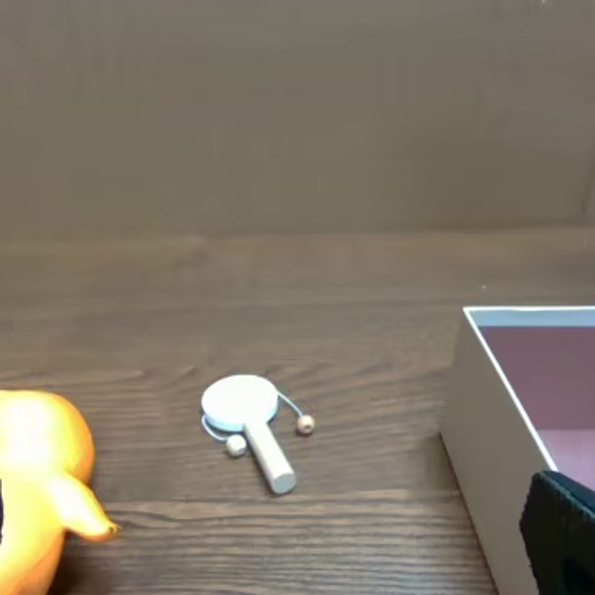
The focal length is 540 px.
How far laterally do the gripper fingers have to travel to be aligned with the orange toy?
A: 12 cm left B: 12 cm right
A
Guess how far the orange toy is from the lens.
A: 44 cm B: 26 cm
B
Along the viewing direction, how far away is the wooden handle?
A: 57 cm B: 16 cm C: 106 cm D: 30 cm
D
